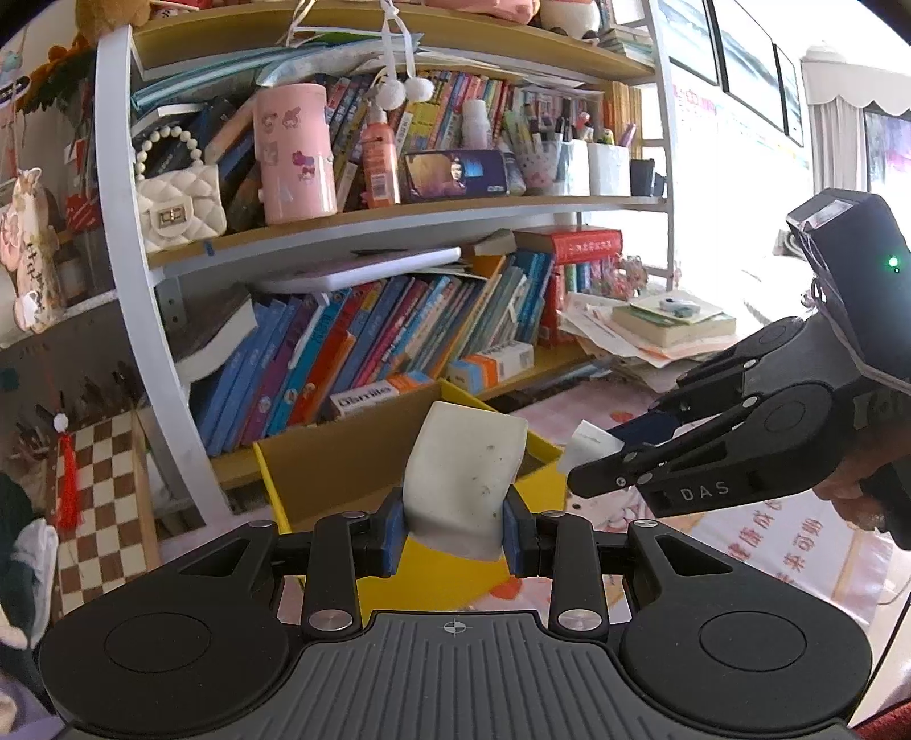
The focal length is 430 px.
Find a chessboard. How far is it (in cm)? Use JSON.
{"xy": [112, 546], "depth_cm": 31.0}
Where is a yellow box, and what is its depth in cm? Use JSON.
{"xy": [346, 463], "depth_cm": 47.9}
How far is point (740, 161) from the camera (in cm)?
144.4
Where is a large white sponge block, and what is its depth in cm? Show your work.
Location: (466, 456)
Edges: (406, 467), (507, 491)
Apparent size = √((507 − 406)² + (491 − 467)²) = 104 px
Actual size ≈ 3.5 cm
Distance from the camera = focal length × actual size / apparent size = 430 × 3.5 / 104 = 14.5 cm
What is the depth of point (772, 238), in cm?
185.9
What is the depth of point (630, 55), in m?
0.581
